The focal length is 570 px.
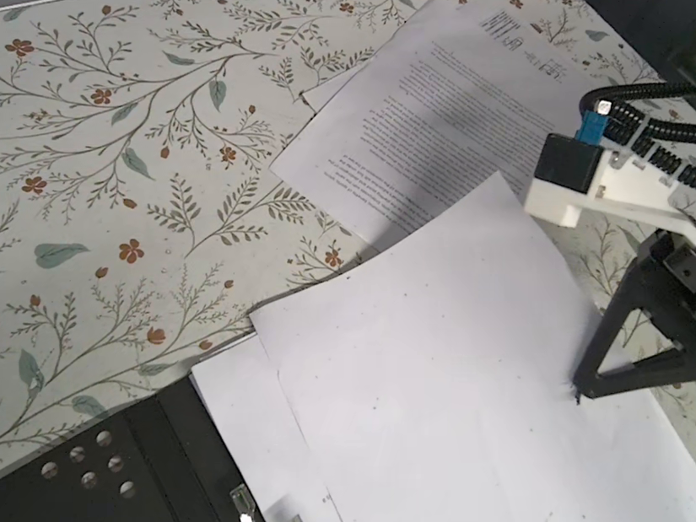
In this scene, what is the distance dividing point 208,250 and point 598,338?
0.26 metres

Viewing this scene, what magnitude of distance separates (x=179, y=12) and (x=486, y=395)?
395mm

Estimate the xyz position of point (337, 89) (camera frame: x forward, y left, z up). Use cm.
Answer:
(50.2, 1.0, 14.3)

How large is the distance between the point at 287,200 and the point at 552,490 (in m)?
0.26

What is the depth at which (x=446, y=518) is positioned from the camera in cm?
35.0

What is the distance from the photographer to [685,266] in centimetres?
28.5

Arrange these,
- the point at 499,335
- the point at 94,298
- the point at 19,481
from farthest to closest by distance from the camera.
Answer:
the point at 499,335, the point at 94,298, the point at 19,481

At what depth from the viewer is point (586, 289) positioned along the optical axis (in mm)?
471

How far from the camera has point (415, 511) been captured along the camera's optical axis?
347mm

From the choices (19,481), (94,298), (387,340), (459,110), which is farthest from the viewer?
(459,110)

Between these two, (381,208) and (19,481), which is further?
(381,208)

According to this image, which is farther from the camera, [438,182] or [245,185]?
[438,182]

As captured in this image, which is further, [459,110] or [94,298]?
[459,110]

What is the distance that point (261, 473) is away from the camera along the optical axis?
0.33 metres

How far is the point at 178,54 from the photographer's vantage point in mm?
472

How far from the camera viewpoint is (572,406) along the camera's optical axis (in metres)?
0.41

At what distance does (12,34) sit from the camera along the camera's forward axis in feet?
1.42

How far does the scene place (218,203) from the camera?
415 millimetres

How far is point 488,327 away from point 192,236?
0.22m

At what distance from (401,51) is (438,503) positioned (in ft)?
1.26

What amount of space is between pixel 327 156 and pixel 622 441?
0.29 meters

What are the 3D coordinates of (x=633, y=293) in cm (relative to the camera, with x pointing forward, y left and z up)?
(32.7, -15.8, -1.6)

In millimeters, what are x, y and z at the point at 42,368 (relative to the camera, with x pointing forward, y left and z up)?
(328, 181, -59)
